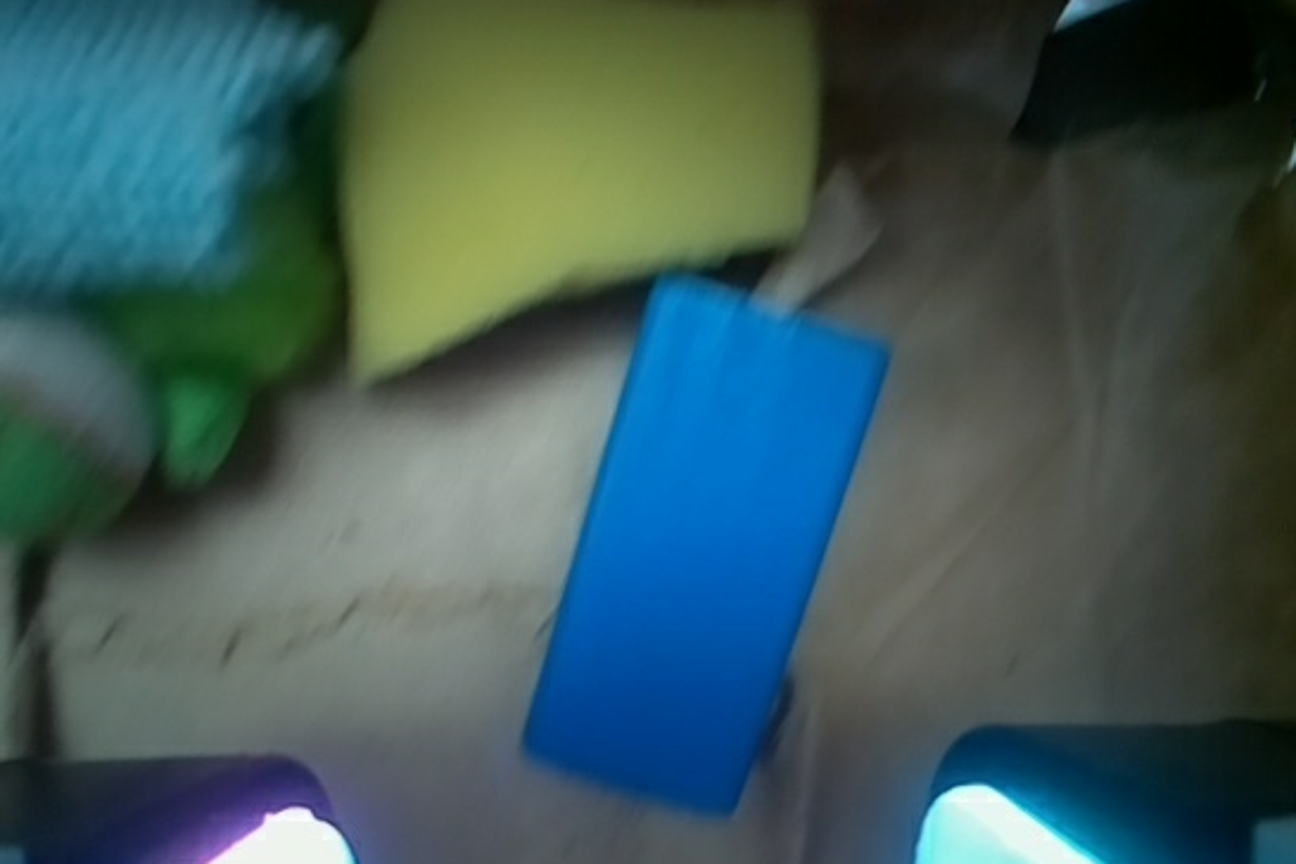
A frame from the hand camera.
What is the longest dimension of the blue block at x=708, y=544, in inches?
2.5 in.
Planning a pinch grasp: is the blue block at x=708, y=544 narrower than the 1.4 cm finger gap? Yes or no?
No.
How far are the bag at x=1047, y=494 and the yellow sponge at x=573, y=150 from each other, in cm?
8.6 cm.
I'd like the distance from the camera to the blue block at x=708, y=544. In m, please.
0.097 m.
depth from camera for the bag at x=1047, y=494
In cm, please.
11.7 cm.
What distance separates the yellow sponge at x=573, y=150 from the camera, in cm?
8.6 cm.
